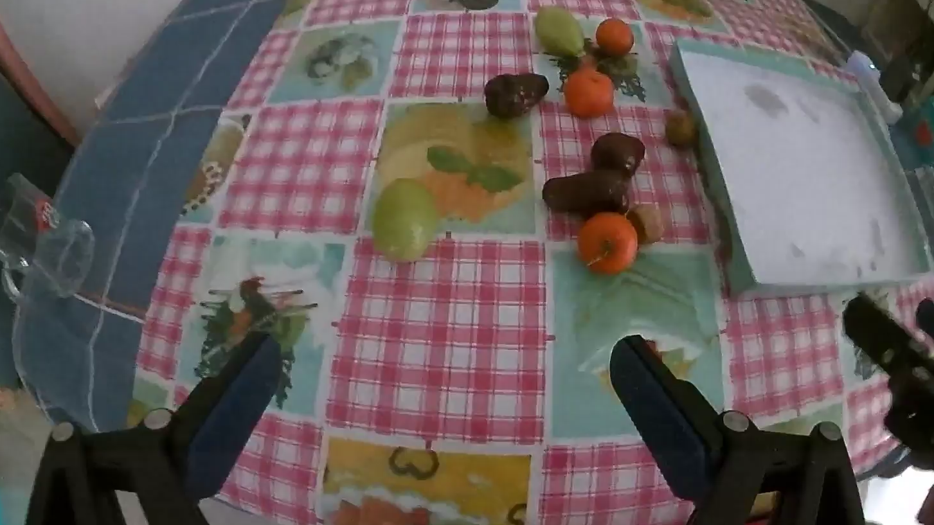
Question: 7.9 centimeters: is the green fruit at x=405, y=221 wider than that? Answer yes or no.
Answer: No.

